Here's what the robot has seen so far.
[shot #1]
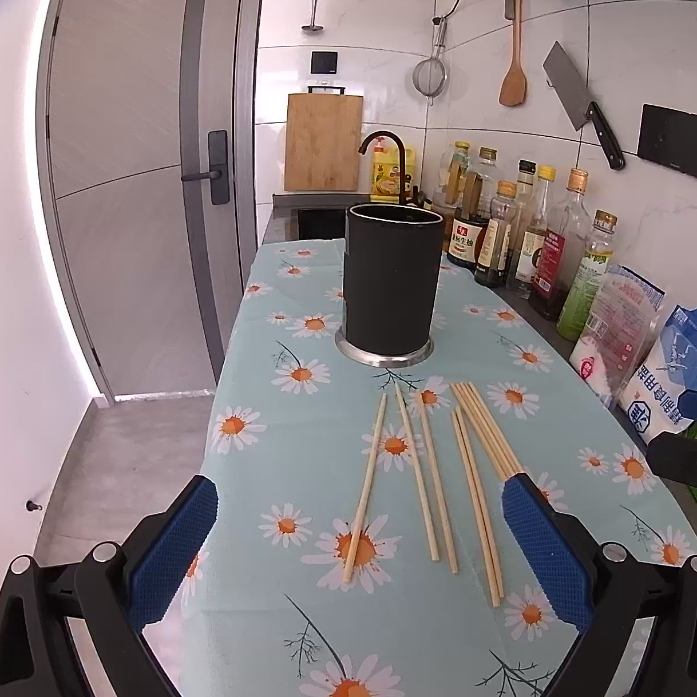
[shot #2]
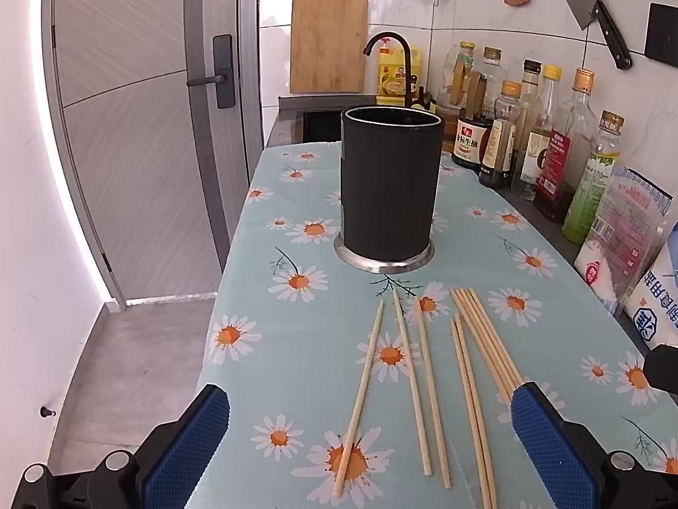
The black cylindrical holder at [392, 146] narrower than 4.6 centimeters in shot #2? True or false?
false

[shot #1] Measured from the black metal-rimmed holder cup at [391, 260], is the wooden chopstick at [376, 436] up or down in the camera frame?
down

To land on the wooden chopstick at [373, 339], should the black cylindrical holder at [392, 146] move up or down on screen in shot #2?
down

